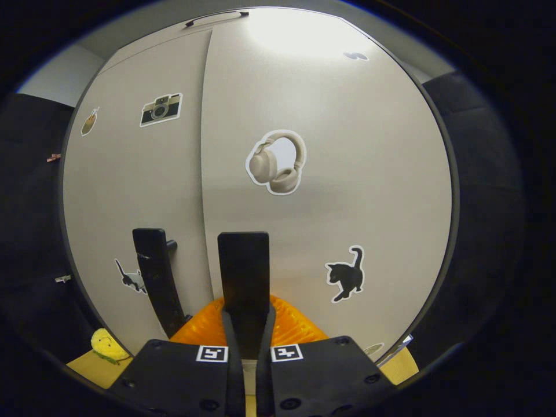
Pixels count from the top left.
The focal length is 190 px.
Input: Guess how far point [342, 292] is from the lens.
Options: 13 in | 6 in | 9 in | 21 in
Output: 6 in
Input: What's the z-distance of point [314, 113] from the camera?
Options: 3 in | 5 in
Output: 5 in
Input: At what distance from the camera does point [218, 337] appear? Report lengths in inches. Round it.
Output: 3 in.
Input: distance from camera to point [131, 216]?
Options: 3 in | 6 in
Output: 6 in
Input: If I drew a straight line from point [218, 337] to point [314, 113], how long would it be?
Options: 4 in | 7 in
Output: 7 in
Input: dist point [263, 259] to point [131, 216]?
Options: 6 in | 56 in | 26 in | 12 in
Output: 6 in
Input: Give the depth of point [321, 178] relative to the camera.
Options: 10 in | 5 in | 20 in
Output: 5 in
